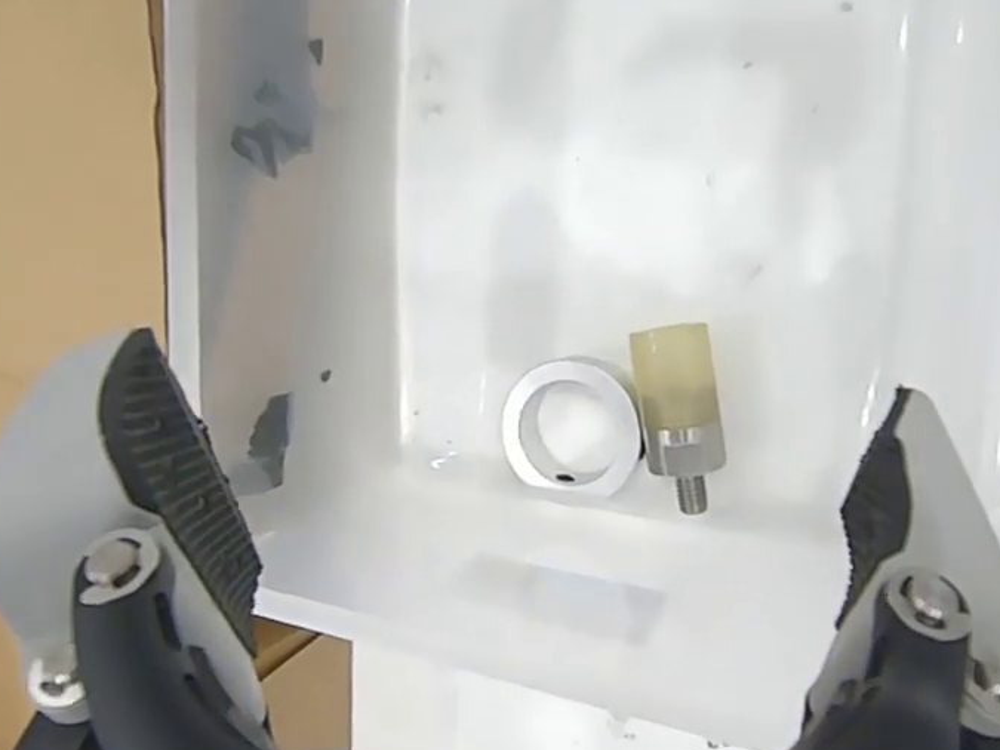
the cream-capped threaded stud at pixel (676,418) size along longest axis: 6.1 cm
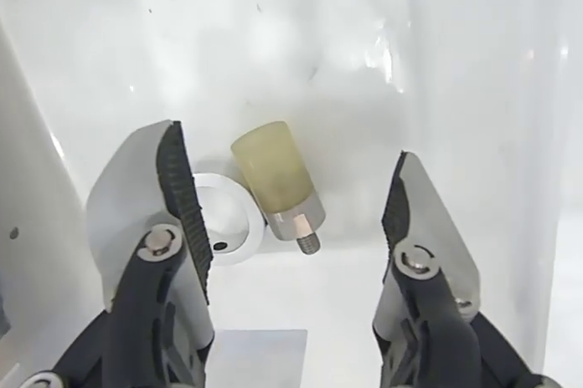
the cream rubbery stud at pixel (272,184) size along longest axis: 6.3 cm
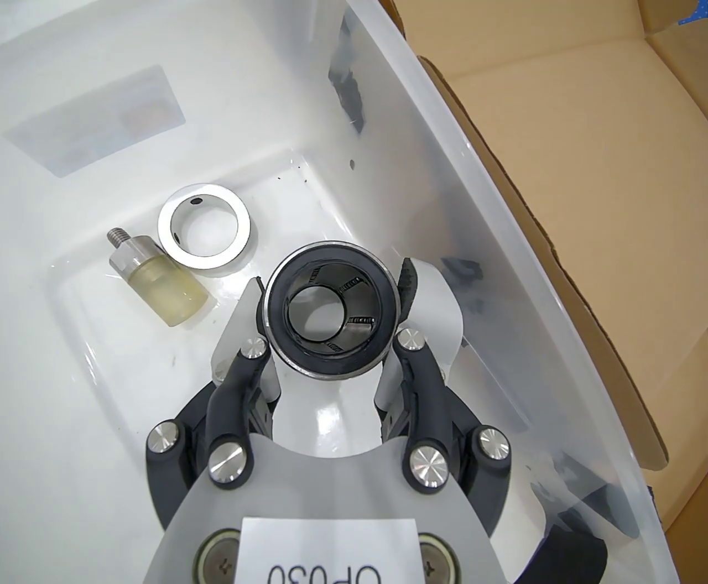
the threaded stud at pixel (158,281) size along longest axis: 6.7 cm
